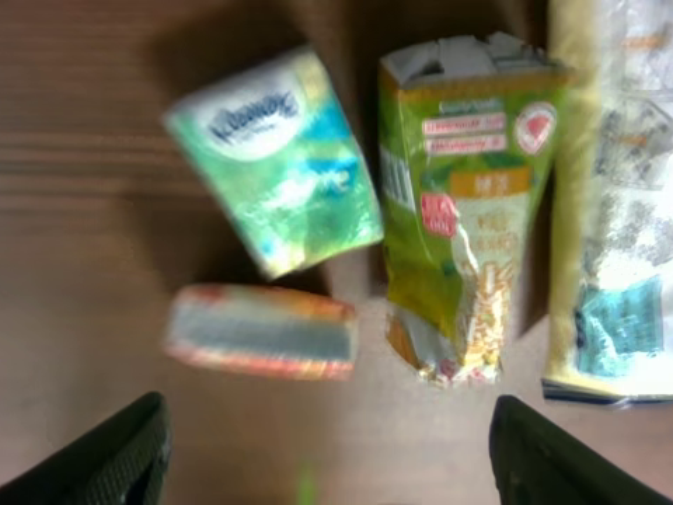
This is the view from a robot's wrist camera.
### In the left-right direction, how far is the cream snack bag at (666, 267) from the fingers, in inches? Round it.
right 5

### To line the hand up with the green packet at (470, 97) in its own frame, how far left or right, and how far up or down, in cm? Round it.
right 4; up 6

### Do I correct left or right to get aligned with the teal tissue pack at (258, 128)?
left

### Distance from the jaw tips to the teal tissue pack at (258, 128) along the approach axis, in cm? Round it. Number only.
9

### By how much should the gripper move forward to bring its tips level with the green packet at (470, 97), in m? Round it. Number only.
0.08

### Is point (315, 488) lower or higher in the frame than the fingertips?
lower

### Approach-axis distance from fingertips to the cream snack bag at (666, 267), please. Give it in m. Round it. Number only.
0.09

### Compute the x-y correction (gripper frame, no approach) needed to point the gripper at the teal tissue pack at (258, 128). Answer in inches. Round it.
left 1; up 2

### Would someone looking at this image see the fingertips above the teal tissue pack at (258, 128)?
no

